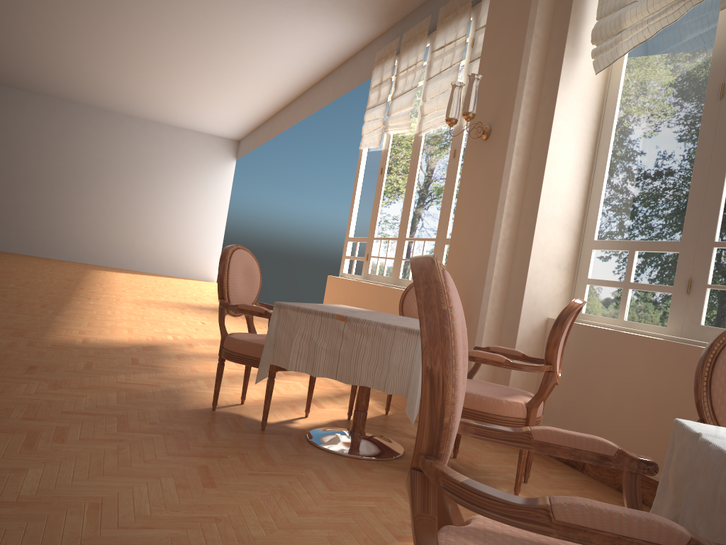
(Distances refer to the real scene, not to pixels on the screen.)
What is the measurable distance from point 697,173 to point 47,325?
5.07 metres

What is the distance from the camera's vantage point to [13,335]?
15.5 feet

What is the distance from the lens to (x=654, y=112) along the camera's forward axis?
3566 millimetres

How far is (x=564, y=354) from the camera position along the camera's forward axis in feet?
12.2

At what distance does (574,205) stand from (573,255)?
310 millimetres

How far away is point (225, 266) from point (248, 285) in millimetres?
242

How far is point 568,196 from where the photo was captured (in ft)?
12.8

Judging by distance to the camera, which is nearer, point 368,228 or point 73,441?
point 73,441

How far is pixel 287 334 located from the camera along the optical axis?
3028 millimetres

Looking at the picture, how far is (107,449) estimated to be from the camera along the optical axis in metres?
2.58

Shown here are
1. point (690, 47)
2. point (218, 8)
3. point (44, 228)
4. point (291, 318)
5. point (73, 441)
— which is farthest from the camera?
point (44, 228)

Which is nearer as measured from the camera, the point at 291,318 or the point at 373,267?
the point at 291,318

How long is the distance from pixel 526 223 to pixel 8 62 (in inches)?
510

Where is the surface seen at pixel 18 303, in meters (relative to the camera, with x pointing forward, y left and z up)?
(6.57, 3.60, -0.24)

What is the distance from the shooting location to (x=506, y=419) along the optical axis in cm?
277

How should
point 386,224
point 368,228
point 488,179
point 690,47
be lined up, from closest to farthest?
point 690,47, point 488,179, point 386,224, point 368,228

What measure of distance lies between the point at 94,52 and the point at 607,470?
36.6ft

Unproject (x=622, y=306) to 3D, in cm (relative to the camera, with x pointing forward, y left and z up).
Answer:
(355, -147, -15)

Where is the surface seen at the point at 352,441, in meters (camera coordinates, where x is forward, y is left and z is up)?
(3.15, 0.05, -0.81)

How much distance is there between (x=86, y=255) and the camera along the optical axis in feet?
53.4

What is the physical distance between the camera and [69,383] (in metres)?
3.56

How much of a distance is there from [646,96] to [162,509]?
10.9 feet

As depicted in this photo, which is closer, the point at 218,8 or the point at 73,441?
the point at 73,441
